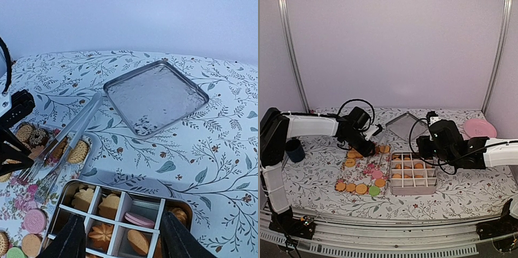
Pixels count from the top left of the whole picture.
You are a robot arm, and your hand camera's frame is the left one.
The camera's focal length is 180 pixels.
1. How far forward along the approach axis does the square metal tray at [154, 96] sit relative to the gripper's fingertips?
Still 31.8 cm.
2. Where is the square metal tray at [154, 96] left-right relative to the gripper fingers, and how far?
Estimate: 7.5 cm to the right.
